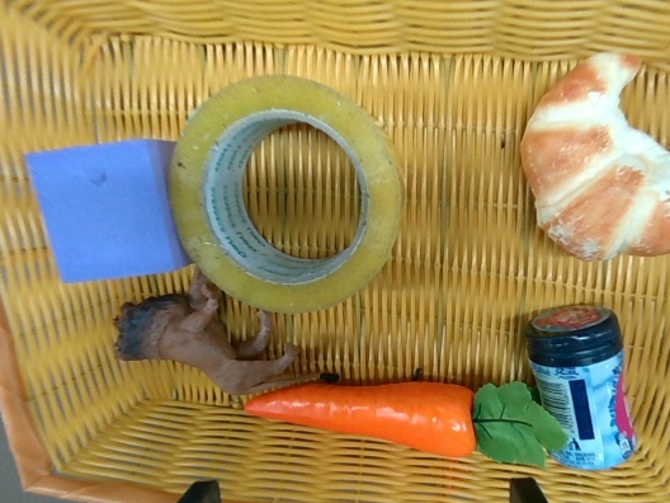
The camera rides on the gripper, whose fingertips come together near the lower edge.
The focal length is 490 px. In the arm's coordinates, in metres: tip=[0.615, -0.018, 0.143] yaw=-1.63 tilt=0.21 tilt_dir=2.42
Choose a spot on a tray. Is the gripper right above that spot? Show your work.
Tray: pixel (371, 76)
Where the gripper would land: (408, 341)
Error right in the image: about -0.019 m
Error up in the image: about 0.148 m
Image right, in the arm's axes = (cos(yaw), sin(yaw)) = (cos(-1.63), sin(-1.63)) = (-0.059, -0.998)
Image up, in the arm's axes = (-sin(yaw), cos(yaw)) = (0.998, -0.059)
Move = error right * image right + error up * image up = -0.019 * (-0.059, -0.998) + 0.148 * (0.998, -0.059) = (0.149, 0.010) m
Target = tip + move = (0.615, -0.018) + (0.149, 0.010) = (0.764, -0.008) m
Distance to move = sqrt(0.149^2 + 0.010^2) = 0.149 m
Lined up (within 0.02 m)? 0.149 >= 0.02, so no
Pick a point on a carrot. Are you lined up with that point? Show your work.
Carrot: pixel (371, 413)
Where the gripper would land: (408, 341)
Error right in the image: about -0.019 m
Error up in the image: about -0.035 m
Image right, in the arm's axes = (cos(yaw), sin(yaw)) = (cos(-1.63), sin(-1.63)) = (-0.059, -0.998)
Image up, in the arm's axes = (-sin(yaw), cos(yaw)) = (0.998, -0.059)
Move = error right * image right + error up * image up = -0.019 * (-0.059, -0.998) + (-0.035) * (0.998, -0.059) = (-0.034, 0.021) m
Target = tip + move = (0.615, -0.018) + (-0.034, 0.021) = (0.581, 0.003) m
Distance to move = sqrt((-0.034)^2 + 0.021^2) = 0.040 m
Lined up (within 0.02 m)? 0.040 >= 0.02, so no
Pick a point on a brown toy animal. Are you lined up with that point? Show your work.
Brown toy animal: pixel (199, 337)
Where the gripper would land: (408, 341)
Error right in the image: about -0.117 m
Error up in the image: about 0.010 m
Image right, in the arm's axes = (cos(yaw), sin(yaw)) = (cos(-1.63), sin(-1.63)) = (-0.059, -0.998)
Image up, in the arm's axes = (-sin(yaw), cos(yaw)) = (0.998, -0.059)
Move = error right * image right + error up * image up = -0.117 * (-0.059, -0.998) + 0.010 * (0.998, -0.059) = (0.017, 0.116) m
Target = tip + move = (0.615, -0.018) + (0.017, 0.116) = (0.632, 0.098) m
Distance to move = sqrt(0.017^2 + 0.116^2) = 0.117 m
Lined up (within 0.02 m)? 0.117 >= 0.02, so no
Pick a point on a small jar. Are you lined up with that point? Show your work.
Small jar: pixel (580, 388)
Where the gripper would land: (408, 341)
Error right in the image: about 0.091 m
Error up in the image: about -0.006 m
Image right, in the arm's axes = (cos(yaw), sin(yaw)) = (cos(-1.63), sin(-1.63)) = (-0.059, -0.998)
Image up, in the arm's axes = (-sin(yaw), cos(yaw)) = (0.998, -0.059)
Move = error right * image right + error up * image up = 0.091 * (-0.059, -0.998) + (-0.006) * (0.998, -0.059) = (-0.011, -0.090) m
Target = tip + move = (0.615, -0.018) + (-0.011, -0.090) = (0.604, -0.108) m
Distance to move = sqrt((-0.011)^2 + (-0.090)^2) = 0.091 m
Lined up (within 0.02 m)? 0.091 >= 0.02, so no
